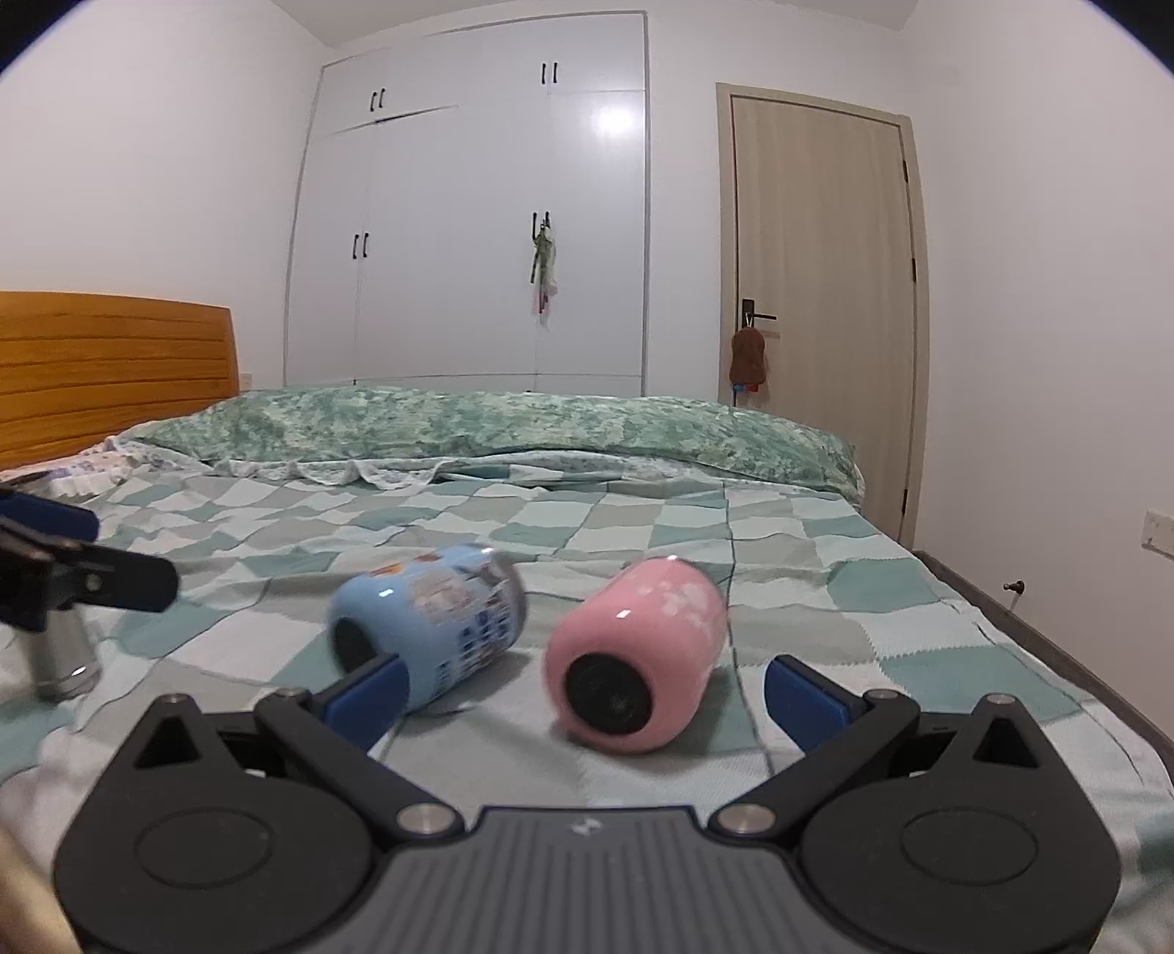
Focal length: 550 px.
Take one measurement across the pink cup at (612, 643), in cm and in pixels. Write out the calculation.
True size ~ 8.0 cm
Opposite edges: (559, 620), (707, 684)
Apparent size = sqrt((707 - 559)**2 + (684 - 620)**2) = 161 px
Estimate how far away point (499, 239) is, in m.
2.07
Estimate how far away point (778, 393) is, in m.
2.10
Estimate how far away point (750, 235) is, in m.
1.96
